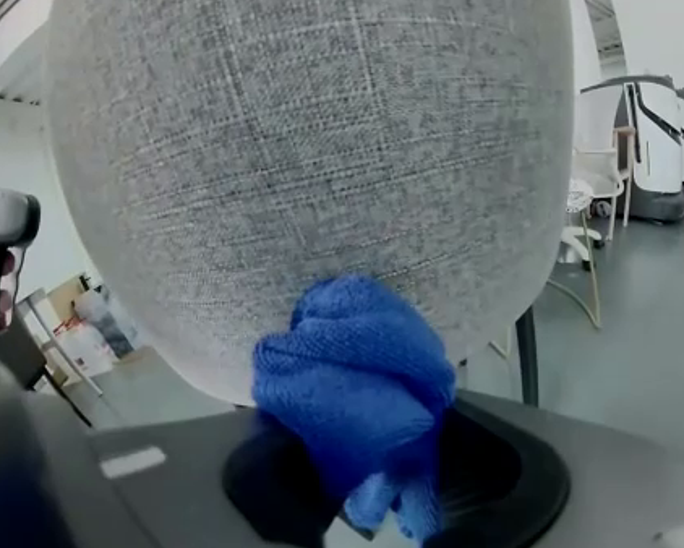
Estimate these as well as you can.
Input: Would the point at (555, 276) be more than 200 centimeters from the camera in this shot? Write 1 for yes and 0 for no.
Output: 0
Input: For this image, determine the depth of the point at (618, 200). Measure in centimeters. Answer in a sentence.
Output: From the lens, the point at (618, 200) is about 98 centimeters away.
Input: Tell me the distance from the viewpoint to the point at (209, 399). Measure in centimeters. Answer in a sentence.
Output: From the lens, the point at (209, 399) is about 97 centimeters away.
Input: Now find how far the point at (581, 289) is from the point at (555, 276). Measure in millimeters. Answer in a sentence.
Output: distance from the point at (555, 276) to the point at (581, 289) is roughly 159 millimeters
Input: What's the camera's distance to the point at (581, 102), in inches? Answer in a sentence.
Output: The point at (581, 102) lies at roughly 28 inches from the camera.
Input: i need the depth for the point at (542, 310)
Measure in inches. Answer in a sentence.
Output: The point at (542, 310) lies at roughly 29 inches from the camera.
